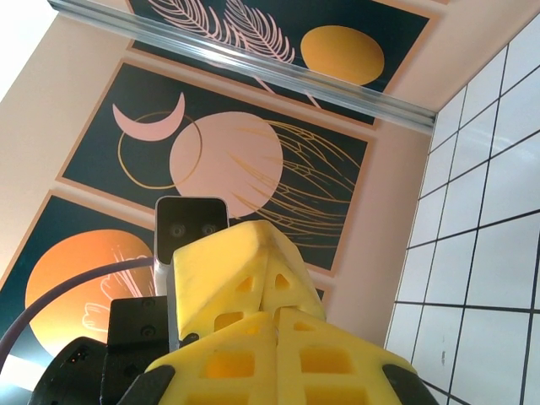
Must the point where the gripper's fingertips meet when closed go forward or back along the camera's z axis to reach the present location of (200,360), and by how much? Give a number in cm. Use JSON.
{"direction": "back", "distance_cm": 2.6}

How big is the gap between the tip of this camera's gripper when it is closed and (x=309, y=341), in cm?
2.3

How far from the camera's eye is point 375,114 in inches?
30.17

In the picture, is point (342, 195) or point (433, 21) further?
point (342, 195)

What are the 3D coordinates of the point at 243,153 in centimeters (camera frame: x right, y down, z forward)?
(-5.9, -11.6, 74.3)

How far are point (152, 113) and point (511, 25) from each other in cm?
68.5

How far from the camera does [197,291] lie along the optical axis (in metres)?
0.102

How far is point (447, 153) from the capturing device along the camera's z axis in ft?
1.910

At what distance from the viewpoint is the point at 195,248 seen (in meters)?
0.116

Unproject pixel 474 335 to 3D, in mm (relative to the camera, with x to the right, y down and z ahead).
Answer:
(224, 141, 360)

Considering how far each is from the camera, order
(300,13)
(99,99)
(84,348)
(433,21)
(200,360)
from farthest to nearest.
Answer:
(99,99), (300,13), (433,21), (84,348), (200,360)

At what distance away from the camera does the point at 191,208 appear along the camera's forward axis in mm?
202

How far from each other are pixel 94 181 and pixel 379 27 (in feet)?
2.125

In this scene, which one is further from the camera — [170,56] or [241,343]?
[170,56]

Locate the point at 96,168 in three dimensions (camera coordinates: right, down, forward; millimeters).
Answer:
(-378, -82, 723)

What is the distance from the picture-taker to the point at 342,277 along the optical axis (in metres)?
0.675

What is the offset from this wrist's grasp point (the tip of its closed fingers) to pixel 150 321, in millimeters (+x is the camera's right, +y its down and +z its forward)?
(-58, 20, 62)

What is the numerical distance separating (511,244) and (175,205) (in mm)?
350

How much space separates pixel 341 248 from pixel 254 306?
2.023 feet

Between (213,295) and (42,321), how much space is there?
720mm

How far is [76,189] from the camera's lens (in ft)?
2.331

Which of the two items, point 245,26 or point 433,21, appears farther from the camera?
point 245,26

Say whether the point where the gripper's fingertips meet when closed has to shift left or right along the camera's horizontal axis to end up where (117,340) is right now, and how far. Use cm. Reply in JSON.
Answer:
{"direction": "left", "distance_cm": 6.8}

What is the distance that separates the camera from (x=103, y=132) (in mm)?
744

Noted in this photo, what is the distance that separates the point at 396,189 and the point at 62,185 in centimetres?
72.1

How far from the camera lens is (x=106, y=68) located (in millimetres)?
782

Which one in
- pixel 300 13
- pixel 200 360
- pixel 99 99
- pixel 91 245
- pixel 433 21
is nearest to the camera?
pixel 200 360
